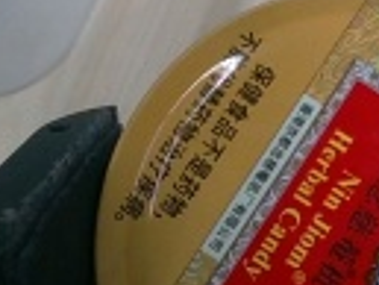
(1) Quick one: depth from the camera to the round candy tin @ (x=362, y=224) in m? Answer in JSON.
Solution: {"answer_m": 0.076}
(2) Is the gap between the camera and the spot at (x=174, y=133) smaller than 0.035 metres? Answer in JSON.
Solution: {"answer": false}
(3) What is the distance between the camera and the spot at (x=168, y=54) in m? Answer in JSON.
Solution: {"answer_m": 0.198}
